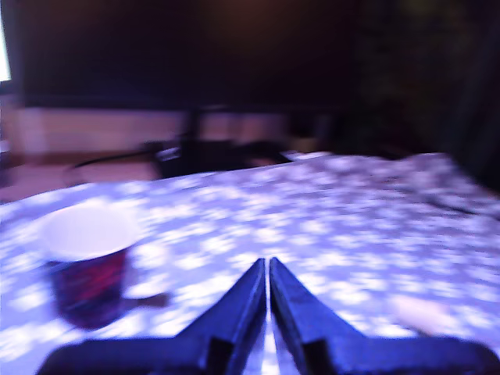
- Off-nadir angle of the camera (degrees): 64
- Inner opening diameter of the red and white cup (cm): 7.8
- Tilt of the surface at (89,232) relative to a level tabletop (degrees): 76
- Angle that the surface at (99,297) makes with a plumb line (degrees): 6
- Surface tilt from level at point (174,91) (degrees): 90
